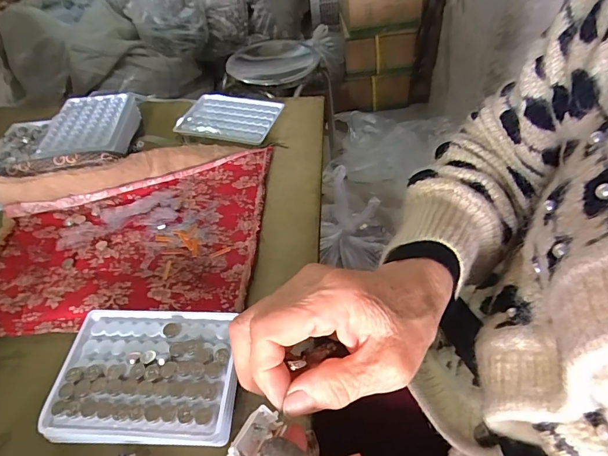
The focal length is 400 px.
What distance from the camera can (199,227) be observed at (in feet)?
1.349

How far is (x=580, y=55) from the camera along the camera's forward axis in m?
0.239

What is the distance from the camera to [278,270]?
0.375 meters

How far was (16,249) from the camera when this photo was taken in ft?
1.334

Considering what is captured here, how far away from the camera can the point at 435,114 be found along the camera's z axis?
1.547 meters

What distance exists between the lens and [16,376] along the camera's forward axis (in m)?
0.324

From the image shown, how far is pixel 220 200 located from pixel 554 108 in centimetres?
31.3

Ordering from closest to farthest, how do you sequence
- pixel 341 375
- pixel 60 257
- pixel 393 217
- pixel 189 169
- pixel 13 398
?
pixel 341 375 → pixel 13 398 → pixel 60 257 → pixel 189 169 → pixel 393 217

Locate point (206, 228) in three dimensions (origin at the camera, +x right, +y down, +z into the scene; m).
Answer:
(-0.101, 0.000, 0.411)

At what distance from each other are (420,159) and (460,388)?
1.223 m

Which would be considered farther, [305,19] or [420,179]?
[305,19]

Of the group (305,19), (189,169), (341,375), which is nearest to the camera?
(341,375)

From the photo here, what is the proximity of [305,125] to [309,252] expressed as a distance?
214 mm

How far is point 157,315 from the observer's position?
12.87 inches

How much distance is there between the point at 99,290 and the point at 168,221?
0.096 metres

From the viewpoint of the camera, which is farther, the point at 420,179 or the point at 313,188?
the point at 313,188

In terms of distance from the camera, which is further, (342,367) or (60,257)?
(60,257)

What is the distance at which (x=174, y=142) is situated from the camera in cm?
53.1

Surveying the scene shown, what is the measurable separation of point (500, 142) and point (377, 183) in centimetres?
112.1

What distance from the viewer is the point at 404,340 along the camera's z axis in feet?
0.662

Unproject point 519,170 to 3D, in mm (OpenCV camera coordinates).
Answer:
(175, -47, 325)

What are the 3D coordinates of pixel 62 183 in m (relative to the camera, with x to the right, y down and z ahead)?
(-0.252, -0.046, 0.415)

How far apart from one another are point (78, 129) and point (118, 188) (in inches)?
5.00
